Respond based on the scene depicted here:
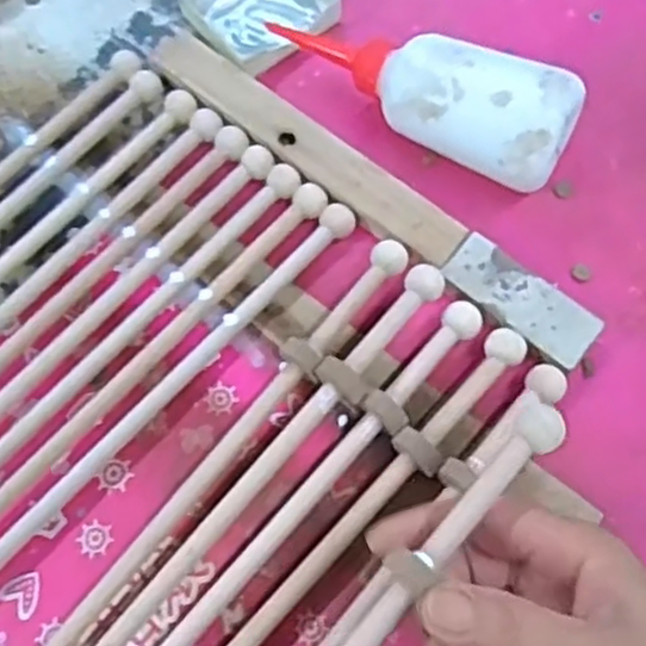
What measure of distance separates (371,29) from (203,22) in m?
0.103

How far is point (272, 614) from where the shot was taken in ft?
1.220

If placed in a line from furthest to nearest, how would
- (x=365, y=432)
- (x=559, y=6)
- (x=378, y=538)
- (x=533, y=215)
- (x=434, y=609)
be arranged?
1. (x=559, y=6)
2. (x=533, y=215)
3. (x=365, y=432)
4. (x=378, y=538)
5. (x=434, y=609)

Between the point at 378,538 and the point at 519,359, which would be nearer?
the point at 378,538

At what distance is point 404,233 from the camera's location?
1.386ft

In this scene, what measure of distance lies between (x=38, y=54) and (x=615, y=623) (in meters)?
0.440

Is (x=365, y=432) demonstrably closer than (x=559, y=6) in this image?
Yes

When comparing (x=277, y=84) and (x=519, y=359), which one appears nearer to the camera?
(x=519, y=359)

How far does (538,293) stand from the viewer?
406mm

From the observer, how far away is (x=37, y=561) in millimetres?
384

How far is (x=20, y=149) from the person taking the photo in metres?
0.454

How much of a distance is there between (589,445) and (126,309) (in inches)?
9.72

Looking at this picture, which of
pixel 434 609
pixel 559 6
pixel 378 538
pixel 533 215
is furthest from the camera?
pixel 559 6

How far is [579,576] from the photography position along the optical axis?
30.3 cm

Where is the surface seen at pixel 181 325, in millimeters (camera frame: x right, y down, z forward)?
(-74, 2, 416)

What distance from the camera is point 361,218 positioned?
431mm

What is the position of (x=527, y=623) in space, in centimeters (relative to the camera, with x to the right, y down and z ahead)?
(7.0, 10.3, 27.5)

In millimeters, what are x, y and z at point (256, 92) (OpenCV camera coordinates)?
(-37, -130, 450)

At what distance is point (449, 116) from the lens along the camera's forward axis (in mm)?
410

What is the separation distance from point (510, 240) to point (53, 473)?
26.9 centimetres

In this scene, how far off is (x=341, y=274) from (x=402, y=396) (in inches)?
3.12

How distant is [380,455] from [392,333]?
6.0 centimetres

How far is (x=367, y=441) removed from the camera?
387mm
